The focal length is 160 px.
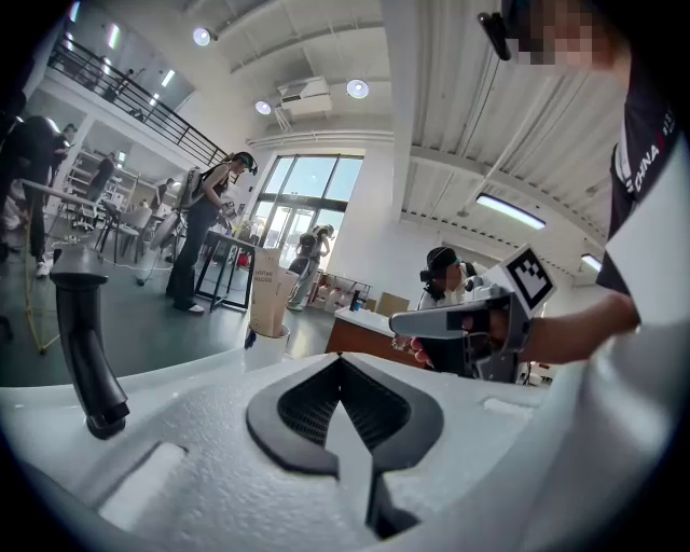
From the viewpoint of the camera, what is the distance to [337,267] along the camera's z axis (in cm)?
378.3

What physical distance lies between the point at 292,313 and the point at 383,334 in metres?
1.724

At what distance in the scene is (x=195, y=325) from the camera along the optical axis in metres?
0.994

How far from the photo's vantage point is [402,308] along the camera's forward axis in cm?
336.1

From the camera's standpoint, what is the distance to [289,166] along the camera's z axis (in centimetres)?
507.2

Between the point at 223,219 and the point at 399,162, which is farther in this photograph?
the point at 399,162

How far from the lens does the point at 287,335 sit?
27.4 centimetres

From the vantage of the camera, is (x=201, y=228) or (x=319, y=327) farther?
(x=319, y=327)

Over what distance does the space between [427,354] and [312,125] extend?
6434 mm

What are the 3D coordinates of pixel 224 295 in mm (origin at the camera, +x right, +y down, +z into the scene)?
(-1423, 287, 1736)

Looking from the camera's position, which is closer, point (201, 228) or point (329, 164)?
point (201, 228)

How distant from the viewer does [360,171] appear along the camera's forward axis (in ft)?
12.855

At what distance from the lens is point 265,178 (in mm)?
5126

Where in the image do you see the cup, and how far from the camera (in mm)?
(266, 344), 246 mm

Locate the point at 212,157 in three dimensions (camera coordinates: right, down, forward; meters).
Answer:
(-4.210, -3.773, 3.841)

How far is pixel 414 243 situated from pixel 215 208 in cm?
357.9

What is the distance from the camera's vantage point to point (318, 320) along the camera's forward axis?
8.100 ft

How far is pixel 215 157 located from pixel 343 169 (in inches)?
170.66
